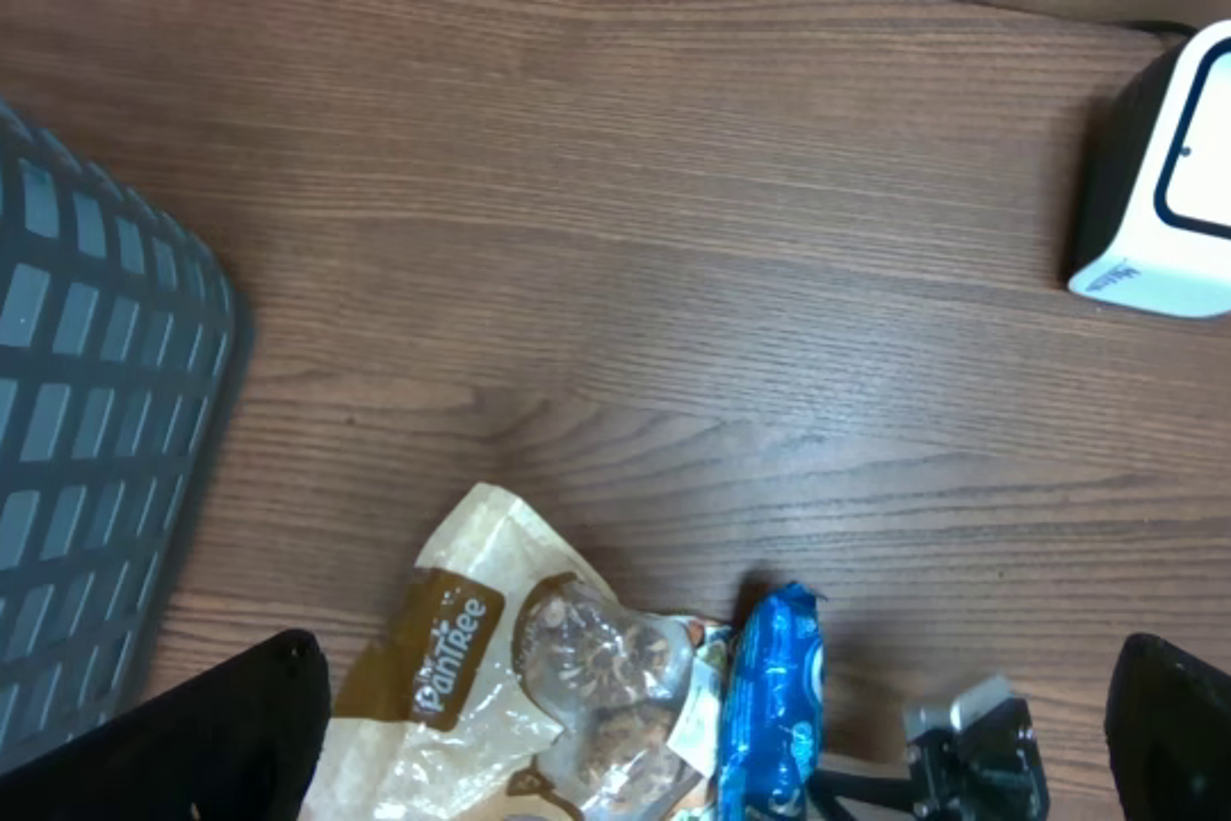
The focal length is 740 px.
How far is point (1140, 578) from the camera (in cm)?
40.6
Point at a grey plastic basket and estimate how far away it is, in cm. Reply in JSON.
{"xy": [115, 340], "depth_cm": 27.7}
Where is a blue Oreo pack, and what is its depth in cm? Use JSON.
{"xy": [773, 696], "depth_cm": 35.0}
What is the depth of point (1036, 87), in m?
0.42
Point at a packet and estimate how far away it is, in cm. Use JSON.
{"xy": [530, 703], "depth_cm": 34.6}
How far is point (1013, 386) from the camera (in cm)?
40.8
